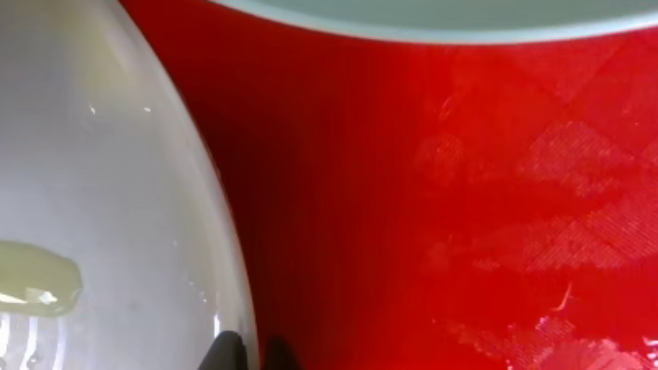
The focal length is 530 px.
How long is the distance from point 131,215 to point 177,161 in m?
0.01

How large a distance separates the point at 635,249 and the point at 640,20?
0.04 m

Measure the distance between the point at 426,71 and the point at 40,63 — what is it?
6.8 centimetres

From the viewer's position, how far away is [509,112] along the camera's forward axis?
3.46 inches

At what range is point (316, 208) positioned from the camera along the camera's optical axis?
3.76 inches

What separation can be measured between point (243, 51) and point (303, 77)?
0.01 metres

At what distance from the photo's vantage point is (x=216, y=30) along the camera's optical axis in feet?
0.30

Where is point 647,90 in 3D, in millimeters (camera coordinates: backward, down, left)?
(-85, -14, -46)

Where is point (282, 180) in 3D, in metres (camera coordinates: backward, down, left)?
(-0.095, -0.001, 0.009)

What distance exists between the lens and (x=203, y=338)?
100 mm

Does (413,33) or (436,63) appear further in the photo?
(436,63)

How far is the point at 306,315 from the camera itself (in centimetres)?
10.0

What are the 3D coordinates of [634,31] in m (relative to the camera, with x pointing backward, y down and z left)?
(-0.084, -0.022, -0.044)

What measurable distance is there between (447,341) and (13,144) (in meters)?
0.09

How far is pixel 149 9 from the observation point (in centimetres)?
9.0

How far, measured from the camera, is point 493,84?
0.09 meters

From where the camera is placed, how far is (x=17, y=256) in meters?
0.10

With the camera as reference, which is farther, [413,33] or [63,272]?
[63,272]

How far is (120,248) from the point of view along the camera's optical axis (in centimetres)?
9.7
